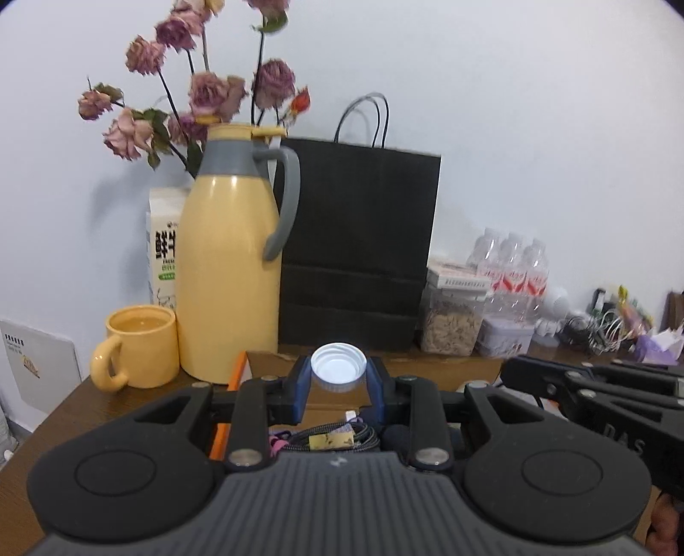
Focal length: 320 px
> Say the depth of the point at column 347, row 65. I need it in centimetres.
Roughly 50.8cm.
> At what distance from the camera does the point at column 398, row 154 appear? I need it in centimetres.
Roughly 45.9cm.
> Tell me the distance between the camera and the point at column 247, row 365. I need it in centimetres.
Roughly 31.4cm.
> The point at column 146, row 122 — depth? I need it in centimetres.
Roughly 33.7cm.
